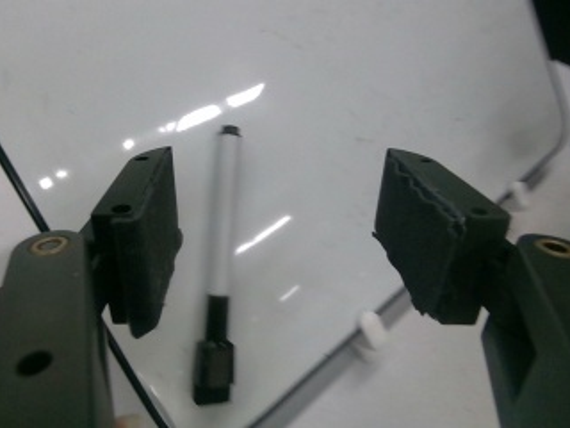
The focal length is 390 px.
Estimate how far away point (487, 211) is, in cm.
8.1
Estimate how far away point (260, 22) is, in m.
0.195
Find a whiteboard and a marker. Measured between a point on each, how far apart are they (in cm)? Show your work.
Whiteboard: at (104, 81), depth ≈ 15.8 cm
Marker: at (214, 359), depth ≈ 15.9 cm
Difference in the image plane ≈ 12.3 cm
Depth difference = 15.9 - 15.8 = 0.1 cm
Straight-line distance = √(difference in the image plane² + depth difference²) = √(12.3² + 0.1²) = 12.3 cm
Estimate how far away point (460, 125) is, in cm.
26.5
